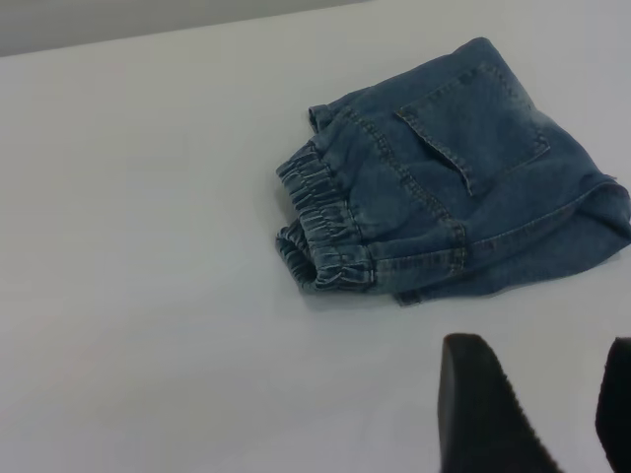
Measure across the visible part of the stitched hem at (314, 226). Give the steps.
Real size ≈ 6.8 cm
Edges: (276, 244), (347, 211)
Apparent size = sqrt((347 - 276)^2 + (244 - 211)^2) = 78 px
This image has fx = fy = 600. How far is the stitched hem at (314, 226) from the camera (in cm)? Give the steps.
Depth = focal length * real size / apparent size = 600 * 6.8 / 78 = 52.3 cm
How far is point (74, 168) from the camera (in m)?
0.549
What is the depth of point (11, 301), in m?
0.468
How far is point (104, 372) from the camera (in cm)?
44.0
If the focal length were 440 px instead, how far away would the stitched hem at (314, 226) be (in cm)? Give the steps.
Depth = focal length * real size / apparent size = 440 * 6.8 / 78 = 38.4 cm
